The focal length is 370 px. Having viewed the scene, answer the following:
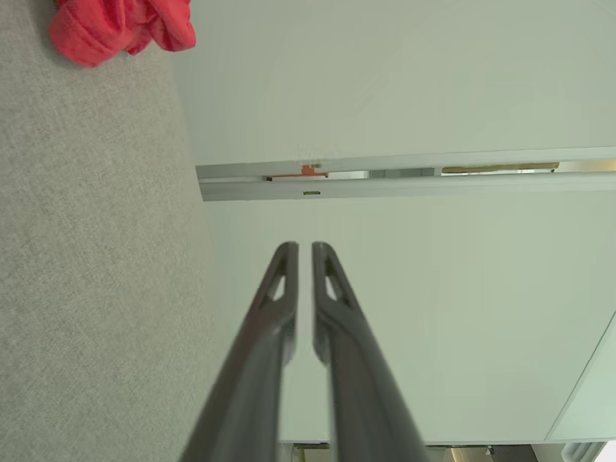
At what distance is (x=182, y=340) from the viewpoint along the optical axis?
34.1cm

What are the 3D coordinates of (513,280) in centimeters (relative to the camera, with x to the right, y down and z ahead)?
(50.3, 12.1, 90.4)

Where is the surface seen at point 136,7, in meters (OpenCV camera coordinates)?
(-0.096, -0.126, 0.199)

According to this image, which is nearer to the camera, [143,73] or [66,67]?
[66,67]

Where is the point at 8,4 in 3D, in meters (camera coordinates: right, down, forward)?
(-0.139, -0.106, 0.159)

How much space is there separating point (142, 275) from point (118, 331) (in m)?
0.048

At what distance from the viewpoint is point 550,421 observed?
1.238 meters

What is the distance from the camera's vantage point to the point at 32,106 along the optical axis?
0.568ft

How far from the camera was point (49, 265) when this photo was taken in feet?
0.594

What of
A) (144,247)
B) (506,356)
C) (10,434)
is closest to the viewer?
(10,434)

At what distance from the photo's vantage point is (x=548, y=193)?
0.780 m

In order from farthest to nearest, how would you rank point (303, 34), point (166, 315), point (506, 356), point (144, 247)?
point (506, 356) > point (303, 34) > point (166, 315) > point (144, 247)

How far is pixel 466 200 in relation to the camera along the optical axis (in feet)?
2.576

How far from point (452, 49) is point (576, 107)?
264 millimetres

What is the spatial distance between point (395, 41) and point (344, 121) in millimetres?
156

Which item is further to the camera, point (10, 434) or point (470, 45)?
point (470, 45)

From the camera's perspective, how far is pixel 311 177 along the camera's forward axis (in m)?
0.754

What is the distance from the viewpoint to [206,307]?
0.414m

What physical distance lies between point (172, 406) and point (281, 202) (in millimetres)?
517

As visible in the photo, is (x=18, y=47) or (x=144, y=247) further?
(x=144, y=247)

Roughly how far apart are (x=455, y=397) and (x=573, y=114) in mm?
876

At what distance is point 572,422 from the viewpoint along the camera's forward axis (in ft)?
4.065

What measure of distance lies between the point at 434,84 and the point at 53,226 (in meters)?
0.650
